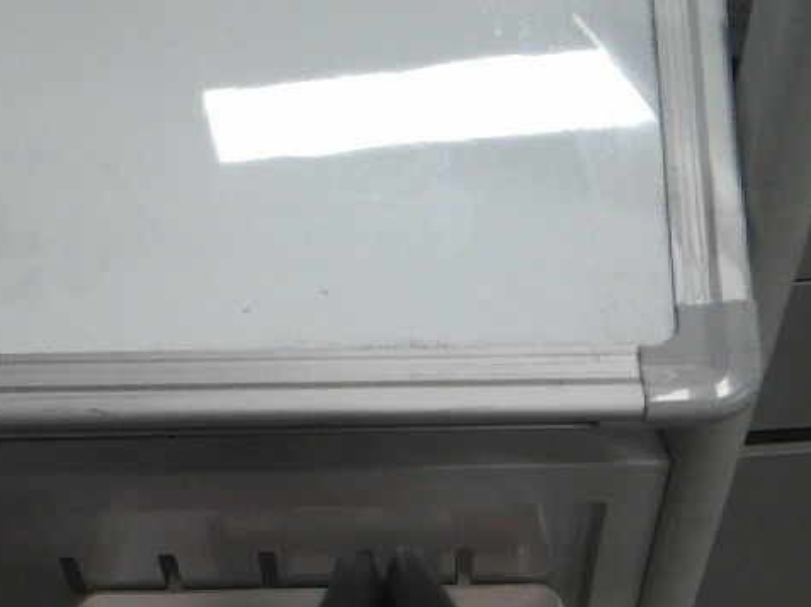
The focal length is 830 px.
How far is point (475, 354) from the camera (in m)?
0.227
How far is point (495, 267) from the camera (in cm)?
23.3
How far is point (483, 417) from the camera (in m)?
0.224
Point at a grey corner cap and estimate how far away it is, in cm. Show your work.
Pixel: (701, 374)
Endpoints: (642, 366), (759, 357)
Apparent size = sqrt((759 - 642)**2 + (366 - 357)**2) = 117 px
Real size ~ 3.1 cm
Distance = focal length * real size / apparent size = 830 * 3.1 / 117 = 22.0 cm
